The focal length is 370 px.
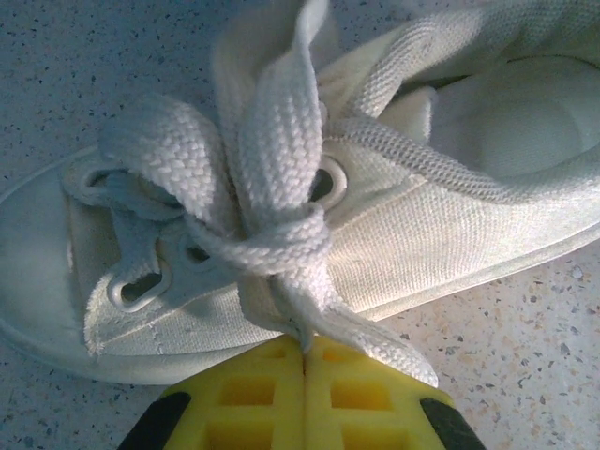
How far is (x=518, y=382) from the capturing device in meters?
0.137

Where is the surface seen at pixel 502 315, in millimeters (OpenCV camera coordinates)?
(80, 36, 143)

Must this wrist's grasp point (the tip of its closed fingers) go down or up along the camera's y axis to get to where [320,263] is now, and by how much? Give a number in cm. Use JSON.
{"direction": "up", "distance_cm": 2.6}

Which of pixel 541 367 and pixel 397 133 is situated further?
pixel 541 367

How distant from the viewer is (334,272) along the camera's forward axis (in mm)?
99

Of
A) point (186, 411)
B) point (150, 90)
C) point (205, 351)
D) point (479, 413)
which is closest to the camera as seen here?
point (186, 411)

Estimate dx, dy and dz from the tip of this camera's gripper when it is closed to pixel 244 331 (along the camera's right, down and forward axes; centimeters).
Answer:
(-1.8, -0.2, 1.8)

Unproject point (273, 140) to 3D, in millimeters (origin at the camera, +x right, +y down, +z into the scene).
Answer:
(-5, -15, 64)

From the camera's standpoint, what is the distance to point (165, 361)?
0.117 meters

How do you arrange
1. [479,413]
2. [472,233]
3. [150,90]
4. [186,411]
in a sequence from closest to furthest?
[186,411] < [472,233] < [479,413] < [150,90]

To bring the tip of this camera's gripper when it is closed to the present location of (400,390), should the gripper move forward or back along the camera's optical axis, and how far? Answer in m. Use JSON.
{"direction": "back", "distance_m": 0.028}

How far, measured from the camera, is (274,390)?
7.2 cm

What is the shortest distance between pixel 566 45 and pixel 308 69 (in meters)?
0.081

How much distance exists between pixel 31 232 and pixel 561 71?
0.185m

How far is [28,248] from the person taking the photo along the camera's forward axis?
11.9 centimetres

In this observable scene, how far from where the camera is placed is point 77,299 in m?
0.116

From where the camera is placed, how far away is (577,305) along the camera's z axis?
5.52 inches

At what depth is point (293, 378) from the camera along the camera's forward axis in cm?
6.9

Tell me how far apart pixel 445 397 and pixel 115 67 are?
0.216 m

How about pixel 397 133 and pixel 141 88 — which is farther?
pixel 141 88

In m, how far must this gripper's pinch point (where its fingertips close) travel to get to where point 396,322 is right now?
0.066

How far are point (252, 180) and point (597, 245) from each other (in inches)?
5.94

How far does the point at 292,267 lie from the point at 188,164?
0.027 meters

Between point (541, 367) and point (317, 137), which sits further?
point (541, 367)

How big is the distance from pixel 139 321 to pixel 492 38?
0.426 feet

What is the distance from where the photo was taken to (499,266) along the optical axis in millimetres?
108

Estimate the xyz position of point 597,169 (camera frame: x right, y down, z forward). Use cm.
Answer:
(6.6, -1.2, 8.0)
